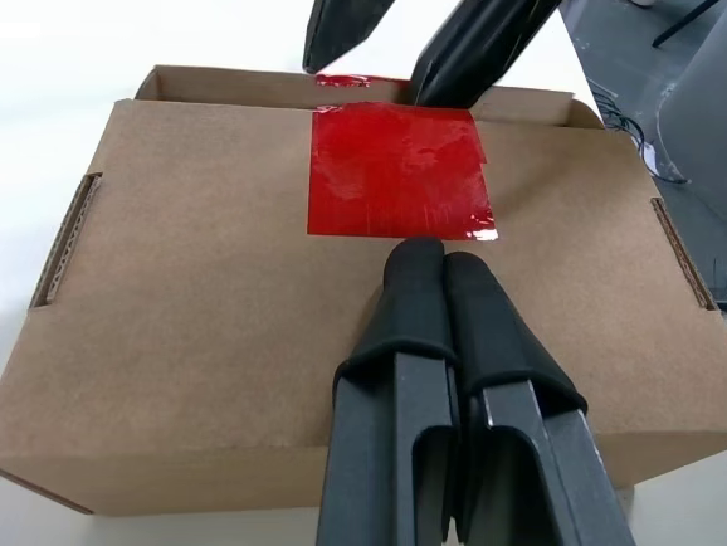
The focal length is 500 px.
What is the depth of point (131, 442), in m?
0.082
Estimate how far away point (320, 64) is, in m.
0.182
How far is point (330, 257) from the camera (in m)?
0.111
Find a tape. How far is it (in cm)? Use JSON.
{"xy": [399, 171], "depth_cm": 13.2}
